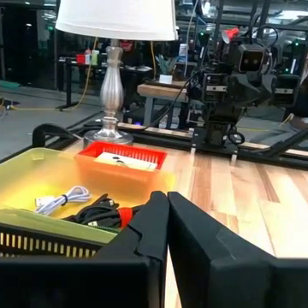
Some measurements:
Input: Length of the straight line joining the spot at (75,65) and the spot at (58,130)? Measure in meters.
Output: Approximately 3.765 m
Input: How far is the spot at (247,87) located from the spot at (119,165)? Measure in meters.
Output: Approximately 0.286 m
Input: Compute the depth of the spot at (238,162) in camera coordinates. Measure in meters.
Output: Approximately 0.713 m
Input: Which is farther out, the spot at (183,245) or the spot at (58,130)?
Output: The spot at (58,130)
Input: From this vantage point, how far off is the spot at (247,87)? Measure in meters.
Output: Approximately 0.533 m
